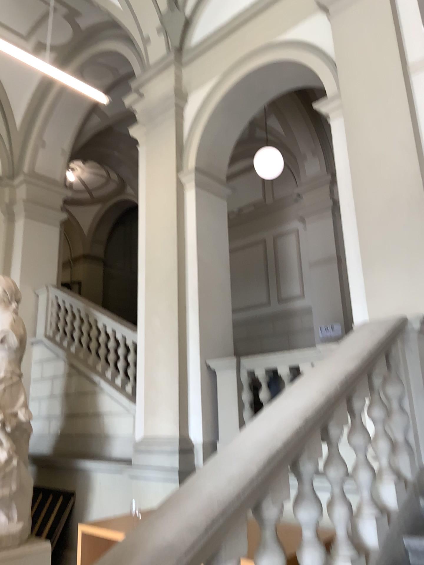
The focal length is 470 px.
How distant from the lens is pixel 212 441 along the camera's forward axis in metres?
4.79

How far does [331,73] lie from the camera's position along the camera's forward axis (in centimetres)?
439

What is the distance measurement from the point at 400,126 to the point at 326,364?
230cm

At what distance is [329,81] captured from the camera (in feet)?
14.4

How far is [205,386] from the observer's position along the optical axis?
4.92 metres

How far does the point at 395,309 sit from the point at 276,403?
1824mm

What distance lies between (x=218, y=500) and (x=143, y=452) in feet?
11.9

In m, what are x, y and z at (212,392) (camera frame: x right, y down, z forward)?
(0.01, 1.21, 4.91)

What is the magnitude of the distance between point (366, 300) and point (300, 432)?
6.34 feet

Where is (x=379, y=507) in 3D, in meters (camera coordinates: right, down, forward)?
(0.84, 1.15, 2.35)

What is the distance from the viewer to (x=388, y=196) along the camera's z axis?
365cm

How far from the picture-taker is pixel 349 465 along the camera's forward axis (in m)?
2.34

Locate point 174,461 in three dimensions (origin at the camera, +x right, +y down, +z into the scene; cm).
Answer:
(-36, 181, 461)

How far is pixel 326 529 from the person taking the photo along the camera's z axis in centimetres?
290

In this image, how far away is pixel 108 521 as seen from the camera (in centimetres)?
321

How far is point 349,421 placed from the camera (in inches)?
93.7

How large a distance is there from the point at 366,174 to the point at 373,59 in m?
1.01
